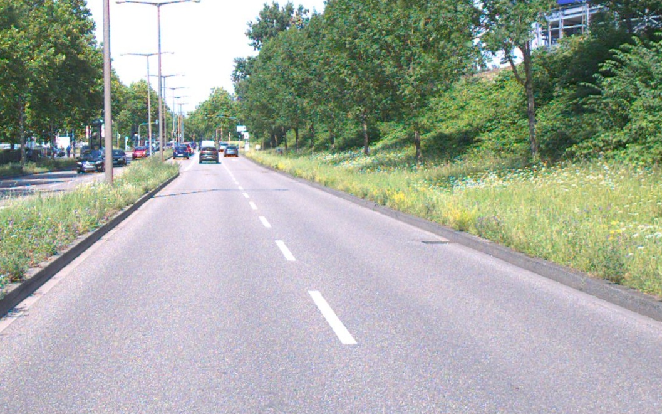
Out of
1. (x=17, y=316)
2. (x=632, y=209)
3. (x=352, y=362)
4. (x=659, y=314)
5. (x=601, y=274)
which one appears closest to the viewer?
(x=352, y=362)

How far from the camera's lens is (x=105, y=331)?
839 centimetres

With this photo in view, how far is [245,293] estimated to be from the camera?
35.6ft

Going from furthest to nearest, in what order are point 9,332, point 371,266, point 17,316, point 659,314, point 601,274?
point 371,266 → point 601,274 → point 659,314 → point 17,316 → point 9,332

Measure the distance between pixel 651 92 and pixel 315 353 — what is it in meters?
18.9

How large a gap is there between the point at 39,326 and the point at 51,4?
234 feet

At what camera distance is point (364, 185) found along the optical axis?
3100 centimetres

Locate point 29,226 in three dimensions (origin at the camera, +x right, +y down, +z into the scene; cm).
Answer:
(-429, 28, 1414)

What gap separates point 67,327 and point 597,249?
6.37m

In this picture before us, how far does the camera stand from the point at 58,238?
43.4ft

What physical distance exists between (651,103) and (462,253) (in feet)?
36.8

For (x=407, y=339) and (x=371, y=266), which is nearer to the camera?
(x=407, y=339)

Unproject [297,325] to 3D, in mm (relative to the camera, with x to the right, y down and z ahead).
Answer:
(-289, 963, 8732)

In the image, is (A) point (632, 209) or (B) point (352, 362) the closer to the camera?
(B) point (352, 362)

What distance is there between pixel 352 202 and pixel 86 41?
5400 cm

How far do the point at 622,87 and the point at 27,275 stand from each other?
69.8 feet

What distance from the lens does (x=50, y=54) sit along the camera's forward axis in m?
73.4

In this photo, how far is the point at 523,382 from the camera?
22.5ft

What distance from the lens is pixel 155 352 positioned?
295 inches

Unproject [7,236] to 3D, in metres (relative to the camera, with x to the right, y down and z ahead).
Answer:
(-3.78, 0.34, 11.59)

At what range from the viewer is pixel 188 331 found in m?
8.39

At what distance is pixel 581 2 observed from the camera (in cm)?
3822

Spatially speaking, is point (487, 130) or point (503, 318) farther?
point (487, 130)
